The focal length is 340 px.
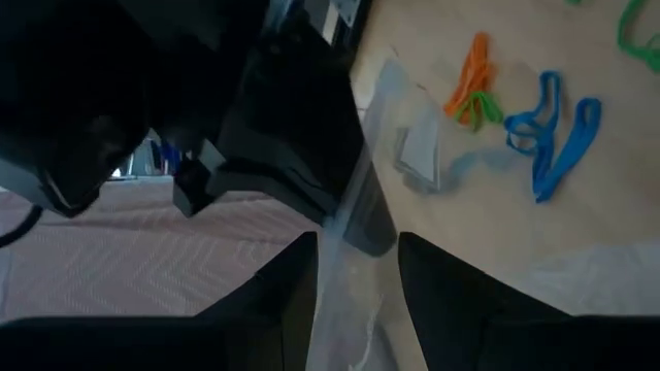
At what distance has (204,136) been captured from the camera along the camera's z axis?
0.129m

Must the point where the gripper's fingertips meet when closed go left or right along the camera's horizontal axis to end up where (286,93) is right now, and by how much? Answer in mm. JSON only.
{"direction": "left", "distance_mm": 26}

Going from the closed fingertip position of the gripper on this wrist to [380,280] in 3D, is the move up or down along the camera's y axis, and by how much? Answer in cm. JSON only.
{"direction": "down", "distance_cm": 10.2}

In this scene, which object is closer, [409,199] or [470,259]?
[470,259]

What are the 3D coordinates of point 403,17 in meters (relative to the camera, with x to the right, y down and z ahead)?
(0.092, -0.221, 0.427)

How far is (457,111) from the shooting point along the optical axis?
1.077 ft

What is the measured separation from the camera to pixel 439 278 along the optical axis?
75 millimetres

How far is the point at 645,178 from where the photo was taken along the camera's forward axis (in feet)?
0.648

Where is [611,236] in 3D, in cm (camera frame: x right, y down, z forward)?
(18.1, 3.1, 21.4)

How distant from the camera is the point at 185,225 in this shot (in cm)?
125.4

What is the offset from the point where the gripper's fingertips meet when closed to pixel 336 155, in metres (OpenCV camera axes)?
(-0.008, -0.031, 0.013)

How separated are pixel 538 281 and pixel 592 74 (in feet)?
0.512

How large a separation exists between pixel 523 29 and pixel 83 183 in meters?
0.314

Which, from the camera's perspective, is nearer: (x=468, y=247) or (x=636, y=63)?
(x=636, y=63)

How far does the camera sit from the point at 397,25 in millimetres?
443

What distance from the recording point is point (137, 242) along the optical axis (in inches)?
45.95

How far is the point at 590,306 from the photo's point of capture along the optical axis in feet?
0.746

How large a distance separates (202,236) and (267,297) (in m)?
1.274

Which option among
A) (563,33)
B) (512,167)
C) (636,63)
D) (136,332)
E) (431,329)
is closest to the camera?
(136,332)

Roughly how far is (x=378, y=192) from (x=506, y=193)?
0.206 m

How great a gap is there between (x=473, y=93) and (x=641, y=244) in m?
0.173

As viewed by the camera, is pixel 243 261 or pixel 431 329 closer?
pixel 431 329

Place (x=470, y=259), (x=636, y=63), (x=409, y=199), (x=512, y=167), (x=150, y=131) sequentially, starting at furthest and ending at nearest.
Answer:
1. (x=409, y=199)
2. (x=470, y=259)
3. (x=512, y=167)
4. (x=636, y=63)
5. (x=150, y=131)

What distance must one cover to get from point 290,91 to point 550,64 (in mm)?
233

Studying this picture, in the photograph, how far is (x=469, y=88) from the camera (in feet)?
1.029

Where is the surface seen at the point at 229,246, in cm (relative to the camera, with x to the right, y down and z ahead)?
(-38.0, 21.6, 123.6)

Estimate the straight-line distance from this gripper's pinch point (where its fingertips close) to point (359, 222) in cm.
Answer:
1.7
